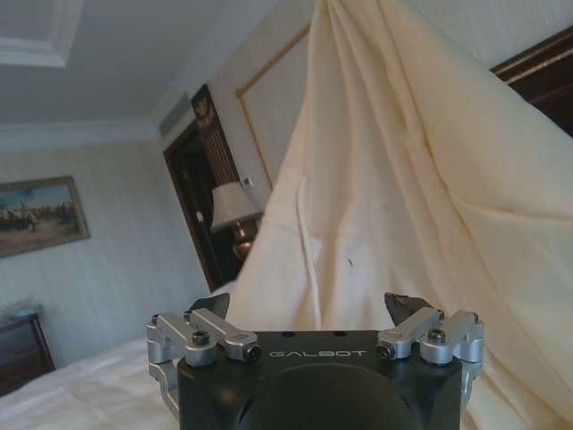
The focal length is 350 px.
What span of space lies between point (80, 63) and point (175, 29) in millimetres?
746

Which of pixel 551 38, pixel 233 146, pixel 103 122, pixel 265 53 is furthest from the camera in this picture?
pixel 103 122

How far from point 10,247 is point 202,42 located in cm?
231.8

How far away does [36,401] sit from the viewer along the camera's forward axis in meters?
1.012

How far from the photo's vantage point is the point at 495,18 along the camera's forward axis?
4.895 feet

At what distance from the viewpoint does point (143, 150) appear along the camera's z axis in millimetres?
3799

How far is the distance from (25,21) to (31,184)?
140.5 cm

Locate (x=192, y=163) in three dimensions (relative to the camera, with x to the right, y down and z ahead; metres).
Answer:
(-1.041, -0.603, 3.824)

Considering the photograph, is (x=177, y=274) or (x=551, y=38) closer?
(x=551, y=38)

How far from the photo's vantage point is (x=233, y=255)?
3713mm

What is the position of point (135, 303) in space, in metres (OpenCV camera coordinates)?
(-1.469, 0.812, 3.386)

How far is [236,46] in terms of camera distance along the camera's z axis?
2678 millimetres

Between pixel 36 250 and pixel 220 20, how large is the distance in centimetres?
244.4

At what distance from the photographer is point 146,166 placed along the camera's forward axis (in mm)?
3774

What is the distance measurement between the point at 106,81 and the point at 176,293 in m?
2.091

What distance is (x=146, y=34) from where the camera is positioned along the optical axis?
100.63 inches

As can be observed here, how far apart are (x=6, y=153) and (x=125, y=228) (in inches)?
45.33

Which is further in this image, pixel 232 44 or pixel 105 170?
pixel 105 170

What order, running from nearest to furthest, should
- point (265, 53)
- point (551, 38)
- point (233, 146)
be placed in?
1. point (551, 38)
2. point (265, 53)
3. point (233, 146)

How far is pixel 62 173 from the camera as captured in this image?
3248 millimetres

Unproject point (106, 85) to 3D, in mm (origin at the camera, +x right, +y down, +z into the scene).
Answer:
(-1553, -1145, 3004)

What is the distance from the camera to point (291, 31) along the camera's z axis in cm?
227.2
